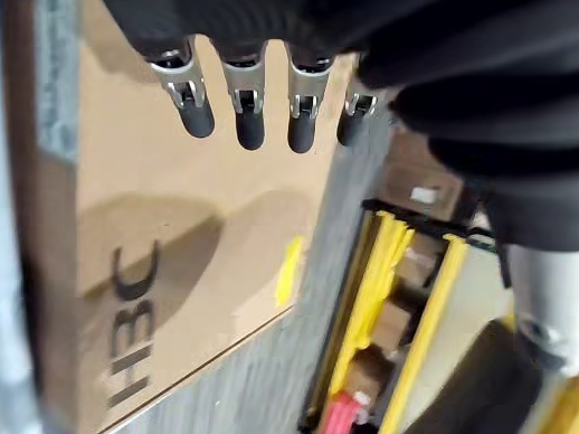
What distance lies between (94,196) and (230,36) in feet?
0.666

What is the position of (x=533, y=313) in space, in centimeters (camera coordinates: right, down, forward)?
(13.0, 5.2, 18.7)

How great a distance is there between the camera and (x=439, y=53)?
62mm

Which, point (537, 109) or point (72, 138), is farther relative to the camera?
point (72, 138)

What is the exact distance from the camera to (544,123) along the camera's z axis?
0.247 feet

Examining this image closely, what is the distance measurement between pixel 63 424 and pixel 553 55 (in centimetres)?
38.7

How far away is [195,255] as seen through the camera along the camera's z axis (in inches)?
13.30

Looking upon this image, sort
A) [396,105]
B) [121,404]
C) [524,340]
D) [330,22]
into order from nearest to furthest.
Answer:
[330,22]
[396,105]
[524,340]
[121,404]

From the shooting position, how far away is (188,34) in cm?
8.4

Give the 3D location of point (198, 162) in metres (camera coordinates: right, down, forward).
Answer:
(-0.078, -0.046, 0.301)

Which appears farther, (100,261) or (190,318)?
(190,318)

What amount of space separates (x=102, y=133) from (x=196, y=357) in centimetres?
26.2

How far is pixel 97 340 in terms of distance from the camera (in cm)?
28.0

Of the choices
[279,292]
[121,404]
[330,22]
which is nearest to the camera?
[330,22]

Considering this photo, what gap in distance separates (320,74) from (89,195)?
189mm

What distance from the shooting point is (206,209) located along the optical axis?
1.084ft

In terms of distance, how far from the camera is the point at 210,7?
7.2cm

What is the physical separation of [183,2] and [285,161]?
33.7 centimetres

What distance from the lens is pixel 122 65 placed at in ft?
0.747

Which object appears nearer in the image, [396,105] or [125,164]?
[396,105]

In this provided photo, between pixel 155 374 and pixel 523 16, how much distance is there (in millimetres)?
382

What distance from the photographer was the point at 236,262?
0.399 metres

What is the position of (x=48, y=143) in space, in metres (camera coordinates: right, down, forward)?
(-0.159, -0.048, 0.232)
